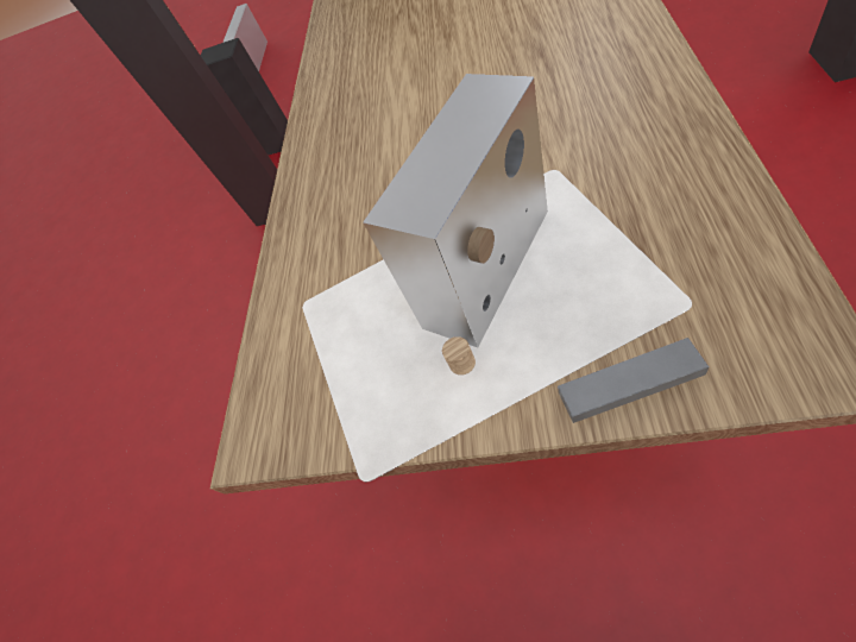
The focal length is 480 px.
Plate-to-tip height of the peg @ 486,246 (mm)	11
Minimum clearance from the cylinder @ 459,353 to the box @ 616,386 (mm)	87
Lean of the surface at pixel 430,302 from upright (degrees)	0
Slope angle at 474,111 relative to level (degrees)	0
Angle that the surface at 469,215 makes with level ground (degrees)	90
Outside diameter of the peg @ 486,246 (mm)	31
